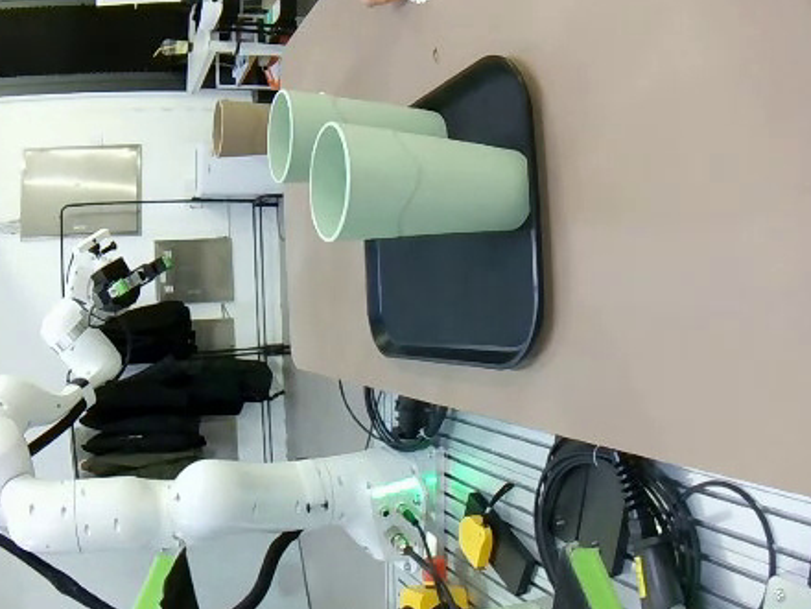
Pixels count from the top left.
1. Longest visible extent of the cup at x=382, y=183? Tell me briefly.
Approximately 6.7 inches.
2. Tell me how wide the cup at x=382, y=183 is. Tell me briefly.
2.9 inches wide.
3. Report the depth value at the cup at x=382, y=183. Tell me briefly.
About 17.3 inches.
4. So how far away from us is the tray in this picture? Tell me briefly.
I'd say 25.0 inches.
